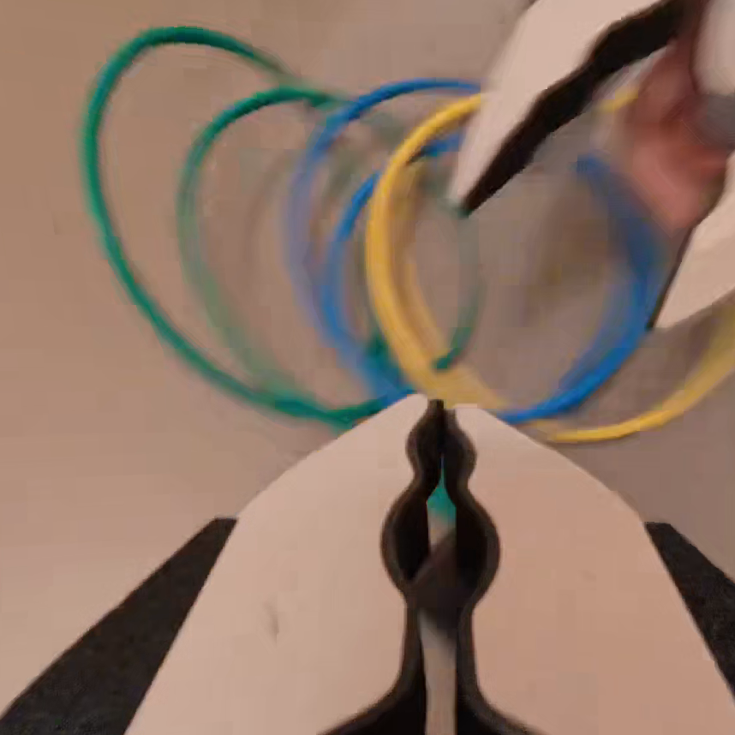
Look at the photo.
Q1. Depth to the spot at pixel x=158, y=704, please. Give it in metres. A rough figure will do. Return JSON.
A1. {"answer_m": 0.07}

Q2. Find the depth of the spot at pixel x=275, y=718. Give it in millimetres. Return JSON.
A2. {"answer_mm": 66}

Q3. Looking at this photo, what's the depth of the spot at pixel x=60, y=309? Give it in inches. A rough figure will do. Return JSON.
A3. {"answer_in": 13}

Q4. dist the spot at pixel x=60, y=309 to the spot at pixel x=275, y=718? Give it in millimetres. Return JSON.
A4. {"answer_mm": 292}

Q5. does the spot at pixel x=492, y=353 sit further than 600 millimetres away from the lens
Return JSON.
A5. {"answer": false}

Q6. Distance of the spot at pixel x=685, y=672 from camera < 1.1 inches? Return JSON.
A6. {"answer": false}

